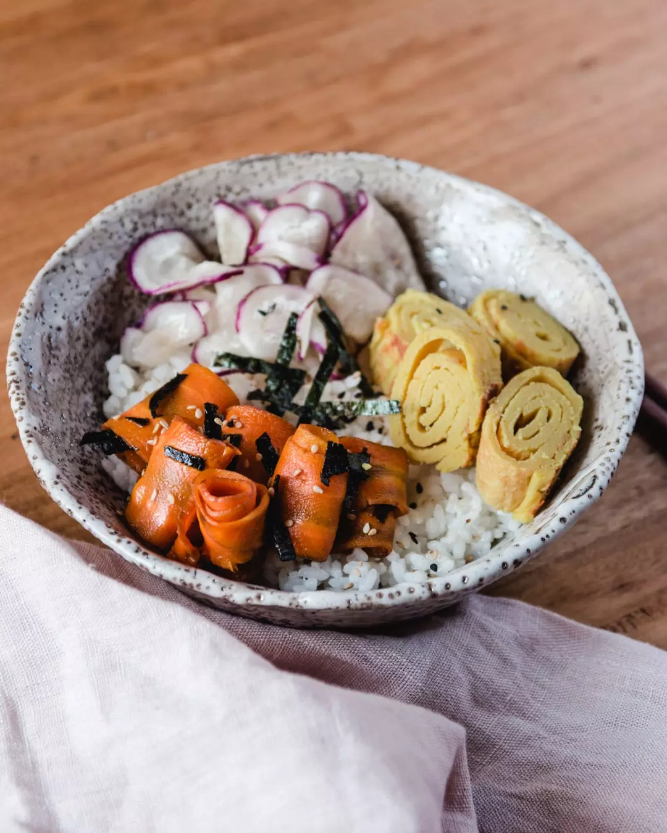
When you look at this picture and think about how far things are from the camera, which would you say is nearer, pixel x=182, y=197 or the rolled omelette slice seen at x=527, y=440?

The rolled omelette slice seen at x=527, y=440

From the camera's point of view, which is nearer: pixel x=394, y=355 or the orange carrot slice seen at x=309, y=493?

The orange carrot slice seen at x=309, y=493

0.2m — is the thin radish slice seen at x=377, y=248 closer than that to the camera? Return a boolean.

False

